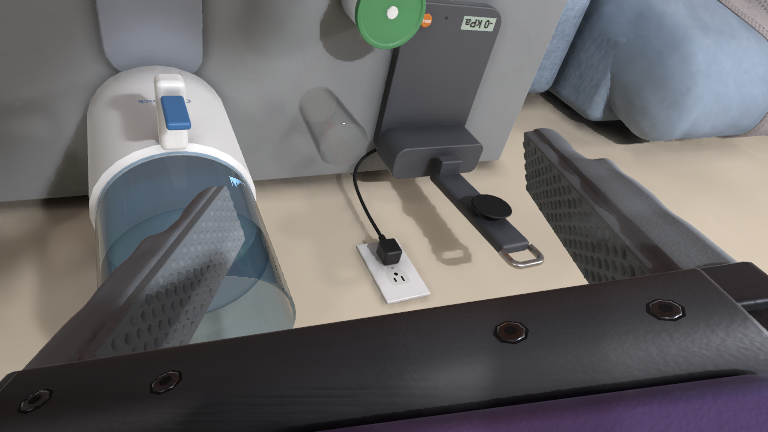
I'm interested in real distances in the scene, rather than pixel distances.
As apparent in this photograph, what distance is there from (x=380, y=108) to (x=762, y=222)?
0.904 metres

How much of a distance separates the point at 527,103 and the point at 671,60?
1.159ft

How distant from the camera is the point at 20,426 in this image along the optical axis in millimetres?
69

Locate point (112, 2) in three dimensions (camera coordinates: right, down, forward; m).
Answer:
(-0.297, -0.234, 0.536)

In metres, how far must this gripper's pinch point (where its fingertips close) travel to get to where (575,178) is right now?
0.076

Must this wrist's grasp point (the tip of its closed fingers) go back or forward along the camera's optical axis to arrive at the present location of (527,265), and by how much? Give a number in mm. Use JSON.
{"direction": "forward", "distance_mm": 450}

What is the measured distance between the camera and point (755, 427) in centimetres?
4.8

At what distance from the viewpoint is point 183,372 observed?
0.073 meters

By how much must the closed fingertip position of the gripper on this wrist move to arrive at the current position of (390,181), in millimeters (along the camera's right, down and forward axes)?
(14, -52, 708)

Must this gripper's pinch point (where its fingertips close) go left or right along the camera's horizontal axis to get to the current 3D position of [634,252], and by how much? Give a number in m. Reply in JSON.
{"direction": "right", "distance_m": 0.053}

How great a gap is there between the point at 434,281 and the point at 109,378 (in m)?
0.661

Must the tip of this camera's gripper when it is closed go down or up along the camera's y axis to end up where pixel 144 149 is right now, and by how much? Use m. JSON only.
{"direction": "up", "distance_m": 0.054}

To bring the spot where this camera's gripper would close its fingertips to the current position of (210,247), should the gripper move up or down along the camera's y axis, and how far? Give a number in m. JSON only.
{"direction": "down", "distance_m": 0.021}

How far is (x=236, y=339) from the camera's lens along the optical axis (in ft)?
0.256

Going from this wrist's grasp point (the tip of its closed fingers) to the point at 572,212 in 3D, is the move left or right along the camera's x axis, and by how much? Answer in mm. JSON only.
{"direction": "right", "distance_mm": 54}

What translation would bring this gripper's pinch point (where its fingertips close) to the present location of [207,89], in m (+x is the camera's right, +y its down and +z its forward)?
(-0.222, -0.150, 0.437)

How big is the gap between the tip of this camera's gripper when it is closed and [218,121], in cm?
44.1

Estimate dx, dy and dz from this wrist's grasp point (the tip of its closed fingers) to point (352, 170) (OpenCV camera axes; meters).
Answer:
(-0.053, -0.069, 0.672)

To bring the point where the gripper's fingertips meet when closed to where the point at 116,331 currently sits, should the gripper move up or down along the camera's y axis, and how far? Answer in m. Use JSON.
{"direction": "down", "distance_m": 0.036}

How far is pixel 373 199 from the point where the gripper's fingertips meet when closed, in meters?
0.657
